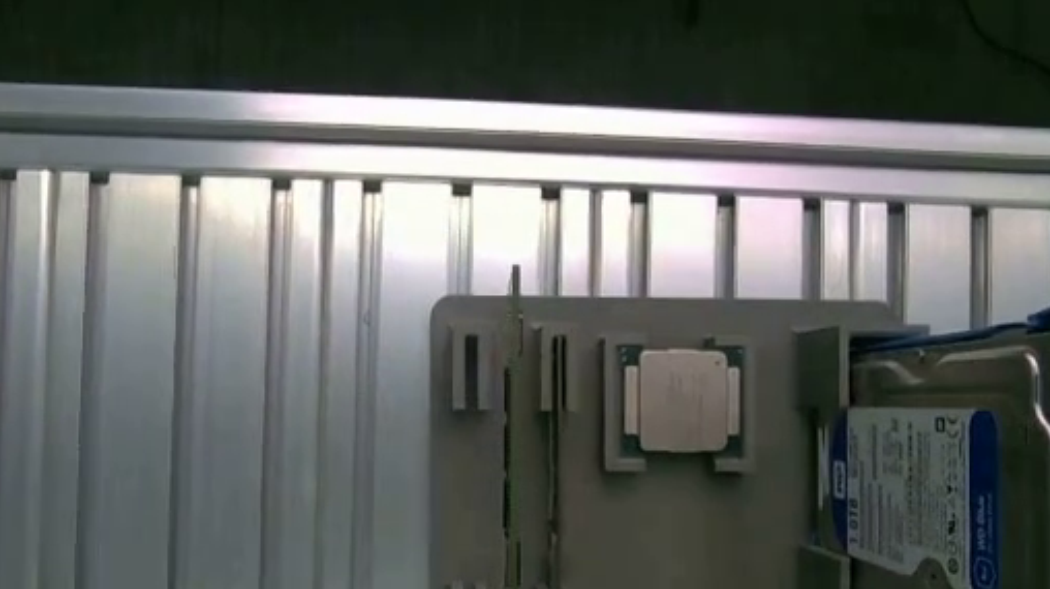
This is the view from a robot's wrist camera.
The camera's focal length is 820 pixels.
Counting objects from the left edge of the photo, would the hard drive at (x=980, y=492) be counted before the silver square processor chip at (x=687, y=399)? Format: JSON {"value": "no"}
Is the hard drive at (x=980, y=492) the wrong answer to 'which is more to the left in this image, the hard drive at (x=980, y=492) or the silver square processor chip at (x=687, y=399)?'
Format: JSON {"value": "yes"}
